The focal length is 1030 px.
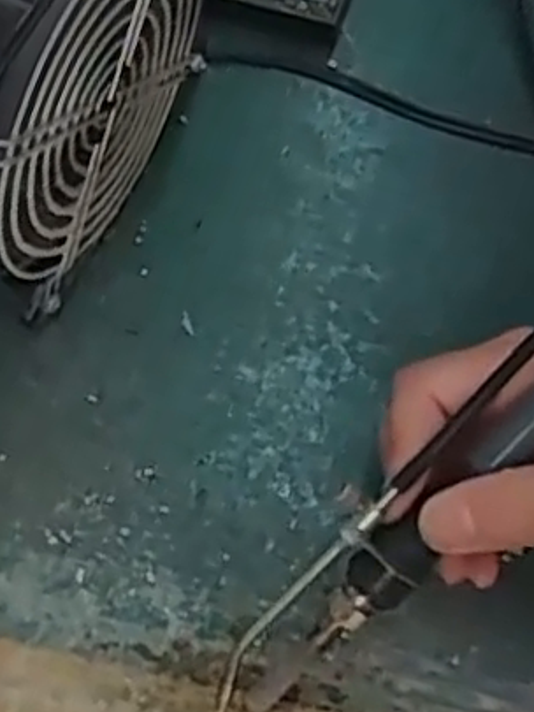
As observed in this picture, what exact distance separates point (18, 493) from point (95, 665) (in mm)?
68

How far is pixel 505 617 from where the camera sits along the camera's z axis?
37.8 centimetres

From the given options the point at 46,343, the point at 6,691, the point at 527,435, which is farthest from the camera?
the point at 46,343

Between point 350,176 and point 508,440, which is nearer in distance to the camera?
point 508,440

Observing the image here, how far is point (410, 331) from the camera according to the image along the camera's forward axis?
407 millimetres

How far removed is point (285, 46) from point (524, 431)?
0.678 feet

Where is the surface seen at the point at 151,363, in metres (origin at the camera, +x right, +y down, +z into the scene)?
(-0.045, 0.002, 0.404)

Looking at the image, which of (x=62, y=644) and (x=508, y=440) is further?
(x=62, y=644)

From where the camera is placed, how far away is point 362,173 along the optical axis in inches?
16.70

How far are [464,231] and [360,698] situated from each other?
0.18 m

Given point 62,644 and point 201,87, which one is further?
point 201,87

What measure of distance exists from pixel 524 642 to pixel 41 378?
19.7 cm

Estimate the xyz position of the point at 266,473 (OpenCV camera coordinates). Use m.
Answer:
(-0.001, 0.043, 0.393)

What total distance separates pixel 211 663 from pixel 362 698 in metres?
0.05

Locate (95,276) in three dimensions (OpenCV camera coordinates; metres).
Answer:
(-0.069, -0.032, 0.411)

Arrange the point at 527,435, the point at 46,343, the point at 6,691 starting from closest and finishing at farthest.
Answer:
the point at 527,435, the point at 6,691, the point at 46,343

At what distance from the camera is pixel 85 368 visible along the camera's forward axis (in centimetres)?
40.3

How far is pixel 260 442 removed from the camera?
396mm

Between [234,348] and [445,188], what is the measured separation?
4.32 inches

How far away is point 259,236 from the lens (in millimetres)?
419

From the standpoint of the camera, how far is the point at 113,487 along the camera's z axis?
391mm

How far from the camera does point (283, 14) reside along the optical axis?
1.412ft

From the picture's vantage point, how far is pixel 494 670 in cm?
37.3
